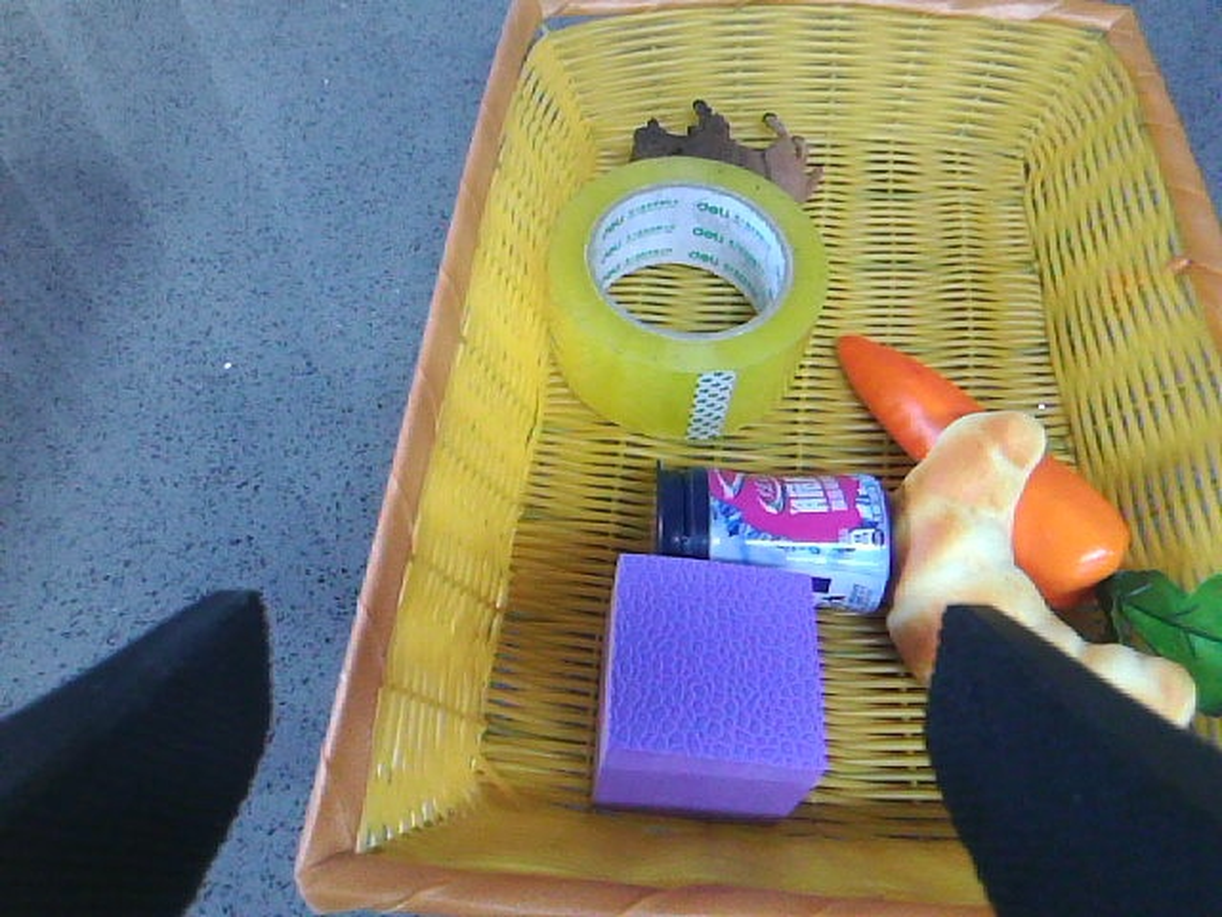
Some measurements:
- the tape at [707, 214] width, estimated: 10.7 cm
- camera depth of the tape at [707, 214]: 40.6 cm
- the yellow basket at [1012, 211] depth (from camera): 44.4 cm
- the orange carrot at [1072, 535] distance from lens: 32.1 cm
